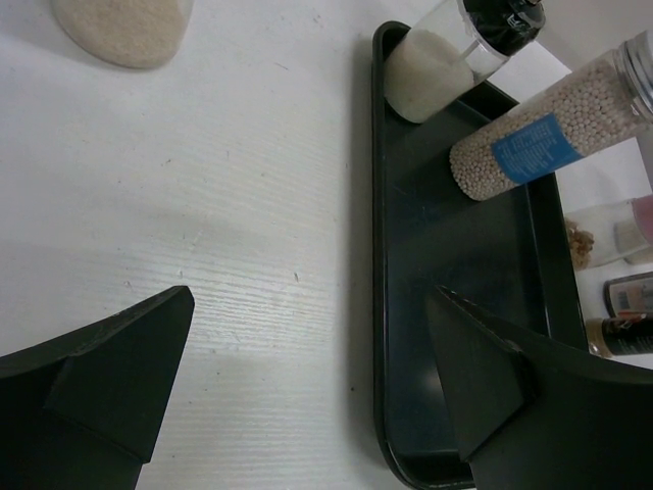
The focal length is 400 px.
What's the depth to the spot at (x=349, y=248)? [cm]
It's about 26 cm away.
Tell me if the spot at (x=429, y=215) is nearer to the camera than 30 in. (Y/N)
Y
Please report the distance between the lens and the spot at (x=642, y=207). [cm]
Roughly 36 cm from the viewpoint.
